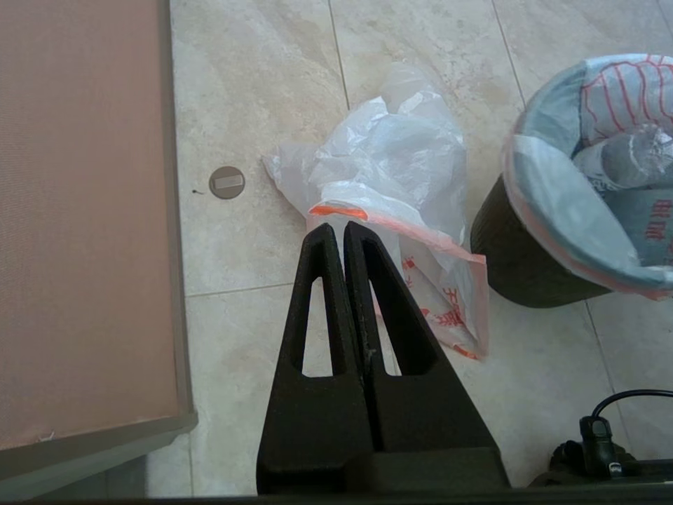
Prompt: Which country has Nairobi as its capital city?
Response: Kenya

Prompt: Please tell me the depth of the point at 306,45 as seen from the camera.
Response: 0.827 meters

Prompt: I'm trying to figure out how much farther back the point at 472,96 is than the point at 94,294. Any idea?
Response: 0.414 meters

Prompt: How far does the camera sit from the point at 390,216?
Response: 0.436 meters

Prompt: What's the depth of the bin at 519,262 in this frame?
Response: 0.572 meters

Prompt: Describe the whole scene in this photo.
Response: A black two-fingered gripper points over a beige tiled floor towards a crumpled white plastic bag with red printing. To the right is a dark bin lined with a bag and holding a clear plastic bottle. A large flat brownish-pink surface with a grey edge fills the left side.

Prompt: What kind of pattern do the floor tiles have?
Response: The tiles have a soft, marbled beige stone pattern.

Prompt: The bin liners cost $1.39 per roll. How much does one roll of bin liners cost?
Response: $1.39

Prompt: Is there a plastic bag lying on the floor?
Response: Yes, a crumpled plastic bag is lying on the floor tiles.

